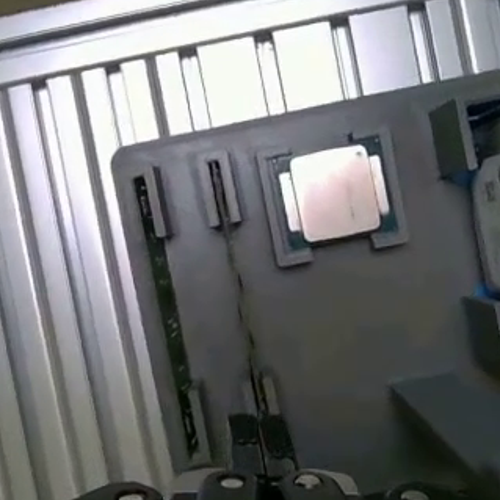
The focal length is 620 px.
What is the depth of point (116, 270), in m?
0.32
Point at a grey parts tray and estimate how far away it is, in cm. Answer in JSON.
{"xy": [355, 315], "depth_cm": 30.9}
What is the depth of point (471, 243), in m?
0.31
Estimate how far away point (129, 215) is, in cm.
31.6
